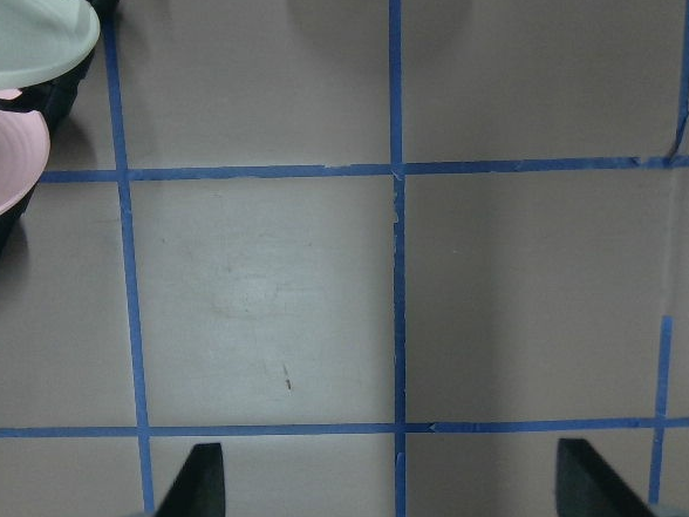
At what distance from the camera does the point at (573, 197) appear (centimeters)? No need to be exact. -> Maybe 48 cm.
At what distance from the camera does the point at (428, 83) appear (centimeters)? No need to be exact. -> Maybe 46 cm.
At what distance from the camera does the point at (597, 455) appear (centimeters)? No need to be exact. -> Maybe 13 cm.
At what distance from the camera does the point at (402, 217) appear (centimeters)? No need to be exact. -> Maybe 48 cm.
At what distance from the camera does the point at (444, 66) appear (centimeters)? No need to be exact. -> Maybe 46 cm.
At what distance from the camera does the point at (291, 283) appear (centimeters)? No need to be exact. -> Maybe 49 cm.
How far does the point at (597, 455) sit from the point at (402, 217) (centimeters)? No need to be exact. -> About 36 cm, straight-line.
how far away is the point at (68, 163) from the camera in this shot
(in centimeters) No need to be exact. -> Its depth is about 48 cm.
